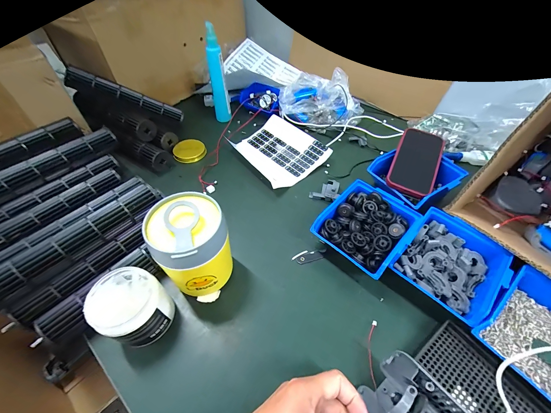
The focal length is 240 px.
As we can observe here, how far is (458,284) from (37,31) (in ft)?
3.272

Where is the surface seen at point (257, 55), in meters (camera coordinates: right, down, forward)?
(-0.059, -0.491, 0.795)

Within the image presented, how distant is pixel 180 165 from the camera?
1.792 ft

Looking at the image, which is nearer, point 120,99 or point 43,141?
point 43,141

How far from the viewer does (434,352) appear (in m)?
0.302

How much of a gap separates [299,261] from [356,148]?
0.342 m

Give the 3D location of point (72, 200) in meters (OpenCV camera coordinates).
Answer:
(-0.352, -0.010, 0.423)

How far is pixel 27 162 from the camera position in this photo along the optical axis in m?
0.410

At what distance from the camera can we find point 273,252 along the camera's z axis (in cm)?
40.1

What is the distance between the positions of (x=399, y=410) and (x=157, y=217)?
0.325 meters

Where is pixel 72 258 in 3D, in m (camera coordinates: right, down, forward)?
(-0.278, 0.070, 0.334)

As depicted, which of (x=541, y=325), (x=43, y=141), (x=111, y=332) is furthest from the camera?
(x=43, y=141)

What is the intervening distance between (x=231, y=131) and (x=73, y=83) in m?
0.345

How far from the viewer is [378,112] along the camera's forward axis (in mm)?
694

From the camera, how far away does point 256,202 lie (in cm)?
48.3

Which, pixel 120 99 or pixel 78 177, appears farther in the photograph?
pixel 120 99

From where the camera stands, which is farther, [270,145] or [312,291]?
[270,145]

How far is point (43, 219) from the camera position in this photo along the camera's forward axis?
39.9 centimetres

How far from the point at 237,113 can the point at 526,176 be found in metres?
0.618

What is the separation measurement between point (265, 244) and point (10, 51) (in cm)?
45.8

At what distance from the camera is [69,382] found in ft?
2.876

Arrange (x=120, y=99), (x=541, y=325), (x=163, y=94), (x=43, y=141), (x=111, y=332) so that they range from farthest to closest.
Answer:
(x=163, y=94) > (x=120, y=99) > (x=43, y=141) > (x=541, y=325) > (x=111, y=332)

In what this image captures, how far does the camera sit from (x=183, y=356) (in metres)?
0.309
